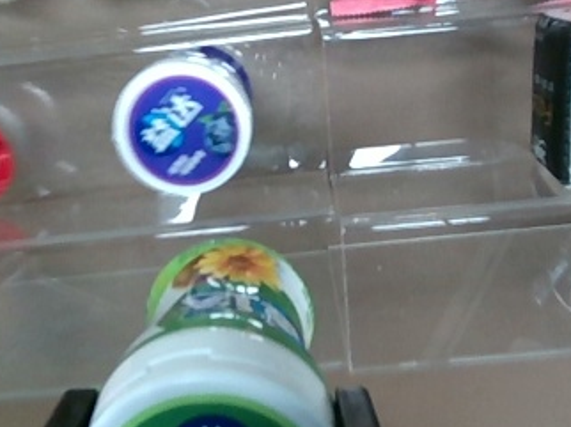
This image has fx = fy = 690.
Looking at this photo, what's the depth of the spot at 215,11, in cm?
41 centimetres.
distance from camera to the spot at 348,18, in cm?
37 centimetres.
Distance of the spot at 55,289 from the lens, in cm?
46 centimetres.
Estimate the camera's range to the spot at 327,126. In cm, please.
44 centimetres.
